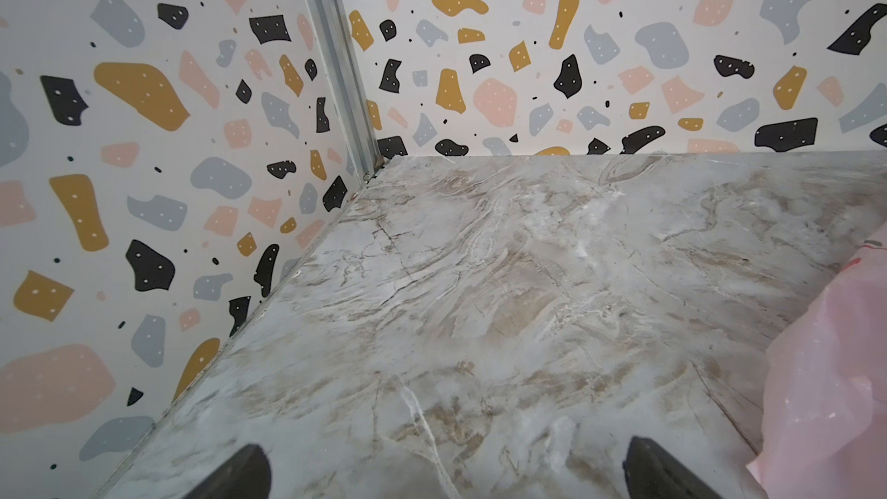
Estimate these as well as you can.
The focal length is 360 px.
### how much do we shift the wrist sideways to center the fingers on the thin pale pink plastic bag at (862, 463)
Answer in mm.
188 millimetres to the right

### How far forward of the tool tip is the thin pale pink plastic bag, along the tool axis, in mm?
44 millimetres

### Point the gripper at the thin pale pink plastic bag: going by the camera picture, up or down?
down

